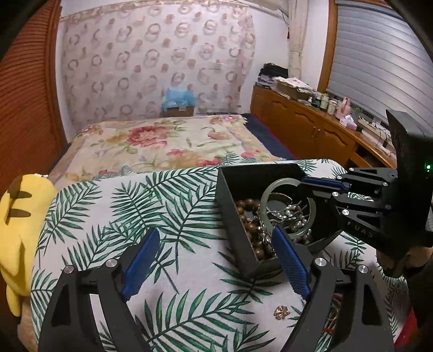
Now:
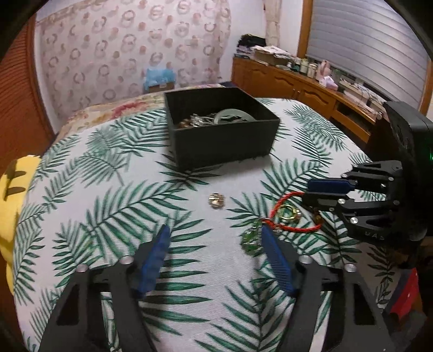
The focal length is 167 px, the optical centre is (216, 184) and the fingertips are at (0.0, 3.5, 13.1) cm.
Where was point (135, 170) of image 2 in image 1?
[188, 273]
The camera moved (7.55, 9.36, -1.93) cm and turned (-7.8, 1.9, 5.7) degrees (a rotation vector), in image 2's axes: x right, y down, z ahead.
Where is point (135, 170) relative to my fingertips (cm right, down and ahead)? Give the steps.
In image 1: (188, 273)
Lens distortion: too large to triangulate
Estimated depth ≈ 19.0 cm
Right of the camera ≈ -10.1 cm
Down from the camera ≈ -1.7 cm
From the fingertips = (right, down, depth) − fingertips = (-10.1, -1.7, 19.0) − (0.0, 3.5, 13.1) = (-10.1, -5.2, 5.9) cm
Between the fingers? no
